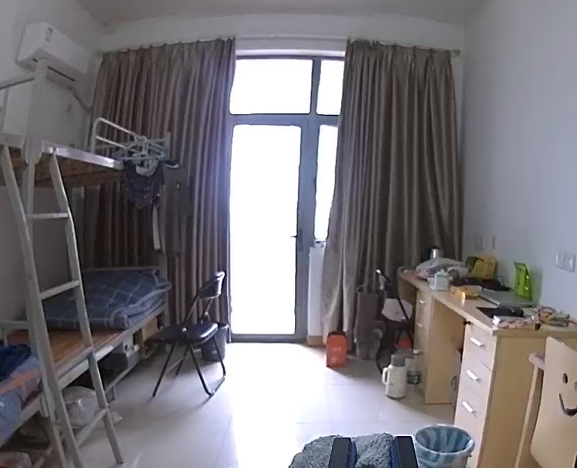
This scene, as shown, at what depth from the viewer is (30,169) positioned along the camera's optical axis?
1.544 metres

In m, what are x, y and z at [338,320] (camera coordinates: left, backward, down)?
(-0.419, -3.538, 0.724)

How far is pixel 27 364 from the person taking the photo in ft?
4.797

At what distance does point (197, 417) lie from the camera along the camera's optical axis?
2289 mm

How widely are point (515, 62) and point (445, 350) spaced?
2.049 m

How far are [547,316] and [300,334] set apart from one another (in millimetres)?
2407

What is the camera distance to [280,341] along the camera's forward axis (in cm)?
376.7

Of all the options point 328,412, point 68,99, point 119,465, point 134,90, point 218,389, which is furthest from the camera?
point 134,90

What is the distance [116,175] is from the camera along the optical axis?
2771 mm

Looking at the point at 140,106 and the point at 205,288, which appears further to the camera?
the point at 140,106

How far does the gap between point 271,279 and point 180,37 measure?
2451mm

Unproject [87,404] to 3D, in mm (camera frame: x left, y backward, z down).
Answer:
(1077, -1922, 792)

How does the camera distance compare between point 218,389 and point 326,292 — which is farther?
point 326,292

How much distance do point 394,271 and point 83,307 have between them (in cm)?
253.9

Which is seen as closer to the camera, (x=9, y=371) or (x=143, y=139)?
(x=9, y=371)

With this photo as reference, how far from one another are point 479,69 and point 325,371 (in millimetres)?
2775

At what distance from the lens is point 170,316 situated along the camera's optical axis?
350.3 cm

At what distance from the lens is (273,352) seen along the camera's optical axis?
3486 mm

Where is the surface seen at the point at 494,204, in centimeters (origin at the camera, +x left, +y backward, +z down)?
(-146.1, -286.2, -27.0)

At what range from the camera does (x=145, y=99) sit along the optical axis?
11.866 feet

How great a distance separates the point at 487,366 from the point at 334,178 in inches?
91.13

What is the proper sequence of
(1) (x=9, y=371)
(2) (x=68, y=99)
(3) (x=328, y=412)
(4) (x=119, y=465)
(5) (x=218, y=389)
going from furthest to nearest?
(2) (x=68, y=99) > (5) (x=218, y=389) > (3) (x=328, y=412) > (4) (x=119, y=465) > (1) (x=9, y=371)

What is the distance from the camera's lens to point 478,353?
170.0 centimetres
